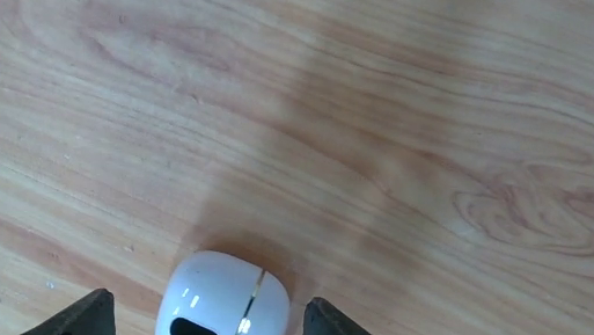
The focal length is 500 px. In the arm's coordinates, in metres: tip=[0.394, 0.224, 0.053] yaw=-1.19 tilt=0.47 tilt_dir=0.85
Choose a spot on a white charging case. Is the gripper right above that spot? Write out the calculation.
White charging case: pixel (220, 327)
Where the gripper would land: (223, 269)
Offset right in the image ≈ 0.000 m
Offset up in the image ≈ -0.018 m
Image right, in the arm's axes = (cos(yaw), sin(yaw)) = (cos(-1.19), sin(-1.19)) = (0.372, -0.928)
Image up, in the arm's axes = (-sin(yaw), cos(yaw)) = (0.928, 0.372)
Move = offset right × image right + offset up × image up = 0.000 × (0.372, -0.928) + (-0.018) × (0.928, 0.372) = (-0.017, -0.007) m
New position = tip + move = (0.394, 0.224) + (-0.017, -0.007) = (0.377, 0.217) m
Length of the move = √((-0.017)² + (-0.007)²) = 0.018 m
Lined up (within 0.02 m)? 0.018 < 0.02, so yes
